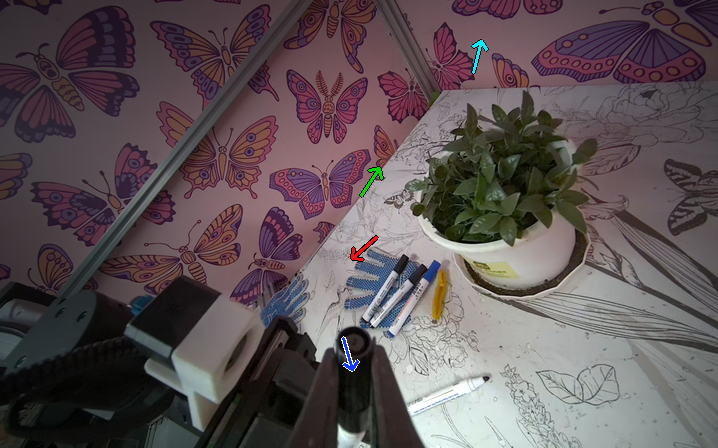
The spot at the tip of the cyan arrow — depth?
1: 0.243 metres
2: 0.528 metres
2
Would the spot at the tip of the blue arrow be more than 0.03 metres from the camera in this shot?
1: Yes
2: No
1
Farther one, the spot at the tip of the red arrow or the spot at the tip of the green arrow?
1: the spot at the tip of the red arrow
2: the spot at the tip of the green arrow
2
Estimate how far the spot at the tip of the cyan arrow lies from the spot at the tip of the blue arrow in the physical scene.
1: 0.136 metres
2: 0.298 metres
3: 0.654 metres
3
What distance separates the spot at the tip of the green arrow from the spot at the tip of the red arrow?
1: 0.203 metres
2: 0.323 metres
2
